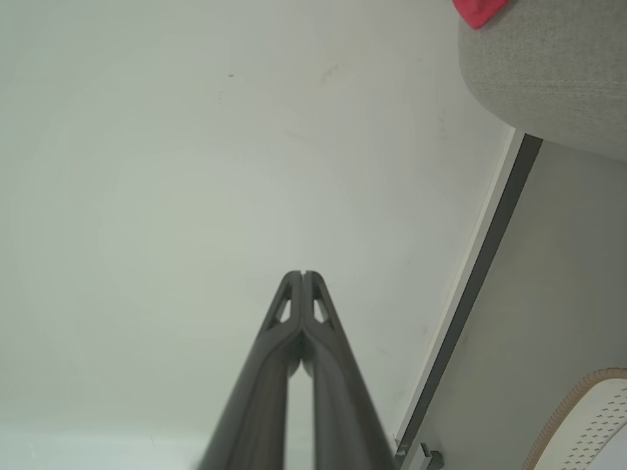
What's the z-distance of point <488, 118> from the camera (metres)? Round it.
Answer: 0.60 m
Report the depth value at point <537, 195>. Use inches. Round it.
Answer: 25 in
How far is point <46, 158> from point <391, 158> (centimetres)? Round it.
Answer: 63 cm
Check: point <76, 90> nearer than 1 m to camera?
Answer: Yep
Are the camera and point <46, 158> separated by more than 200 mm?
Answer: Yep
